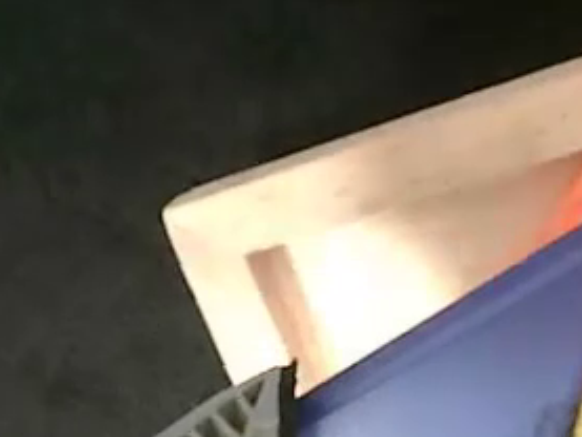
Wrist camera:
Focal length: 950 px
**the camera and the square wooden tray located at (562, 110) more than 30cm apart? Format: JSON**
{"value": false}

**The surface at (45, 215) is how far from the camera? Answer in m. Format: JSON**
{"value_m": 0.154}

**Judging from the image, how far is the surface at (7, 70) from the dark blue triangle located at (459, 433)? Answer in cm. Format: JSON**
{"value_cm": 8.6}

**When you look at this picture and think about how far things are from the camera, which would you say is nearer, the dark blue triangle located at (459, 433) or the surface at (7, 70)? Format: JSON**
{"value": "dark blue triangle located at (459, 433)"}

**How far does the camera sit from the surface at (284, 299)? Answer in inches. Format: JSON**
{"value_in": 5.7}

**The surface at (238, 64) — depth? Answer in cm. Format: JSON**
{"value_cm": 13.7}

